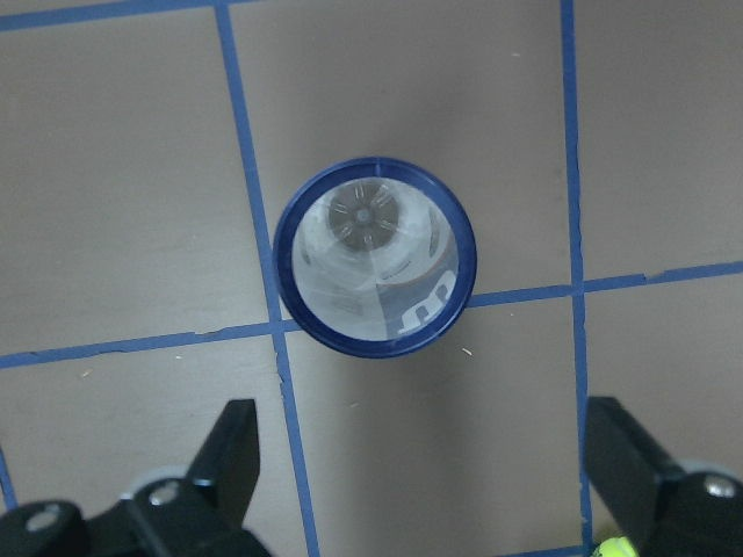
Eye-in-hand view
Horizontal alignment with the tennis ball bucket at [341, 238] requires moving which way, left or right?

Left

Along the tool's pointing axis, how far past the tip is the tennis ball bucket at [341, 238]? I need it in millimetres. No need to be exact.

242 mm

